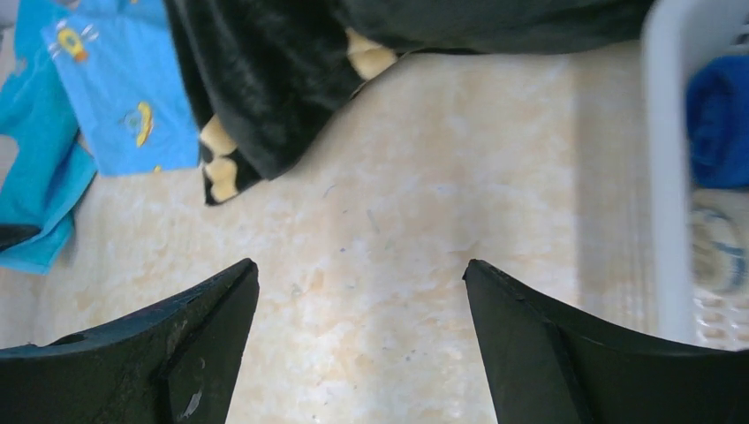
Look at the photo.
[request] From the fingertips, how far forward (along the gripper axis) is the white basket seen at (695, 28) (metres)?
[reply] Around 0.108 m
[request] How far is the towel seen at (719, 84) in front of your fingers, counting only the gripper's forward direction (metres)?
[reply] Around 0.102 m
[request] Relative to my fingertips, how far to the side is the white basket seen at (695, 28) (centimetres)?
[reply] 16.2 cm right
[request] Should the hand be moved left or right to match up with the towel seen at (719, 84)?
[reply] Right
